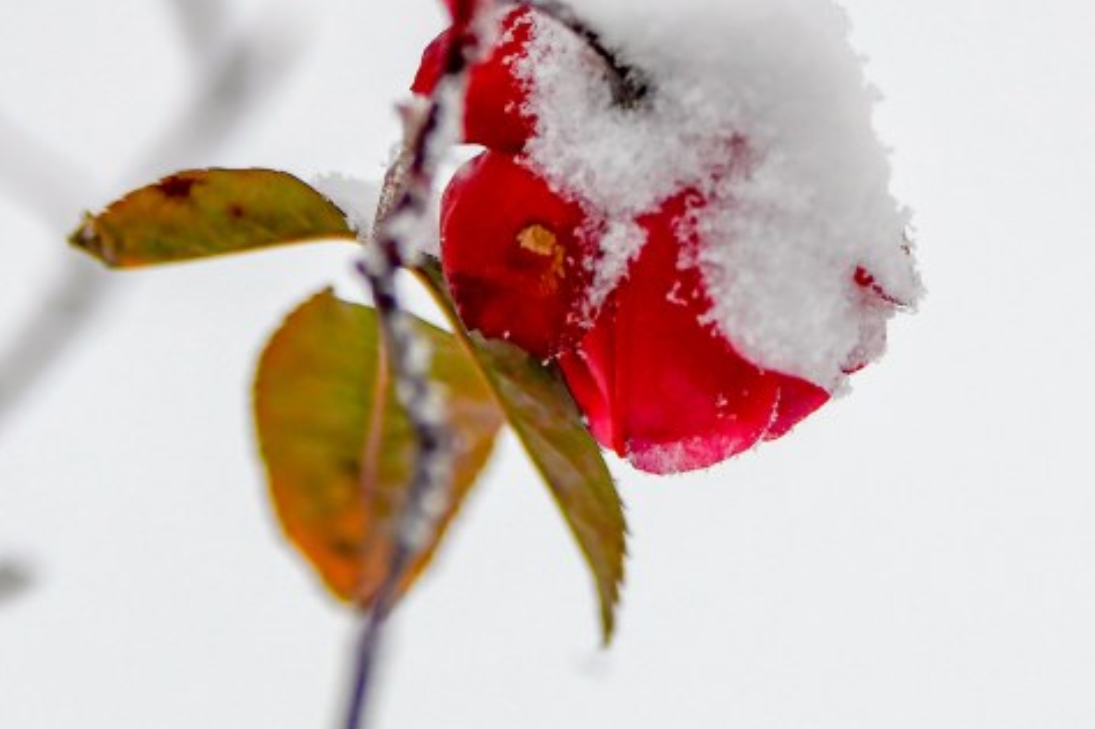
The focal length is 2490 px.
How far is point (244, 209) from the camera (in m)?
0.246
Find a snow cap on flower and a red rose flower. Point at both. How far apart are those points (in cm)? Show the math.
Snow cap on flower: at (732, 137), depth: about 24.5 cm
Red rose flower: at (603, 290), depth: about 24.6 cm
Gap across the image: about 2.0 cm
Depth gap = 24.6 - 24.5 = 0.1 cm
Distance = sqrt(gap across the image^2 + depth gap^2) = sqrt(2.0^2 + 0.1^2) = 2.0 cm
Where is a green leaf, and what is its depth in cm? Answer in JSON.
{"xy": [552, 450], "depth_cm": 24.8}
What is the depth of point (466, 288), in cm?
24.6
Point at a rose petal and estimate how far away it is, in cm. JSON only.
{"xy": [674, 364], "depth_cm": 24.7}
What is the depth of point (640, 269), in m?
0.246
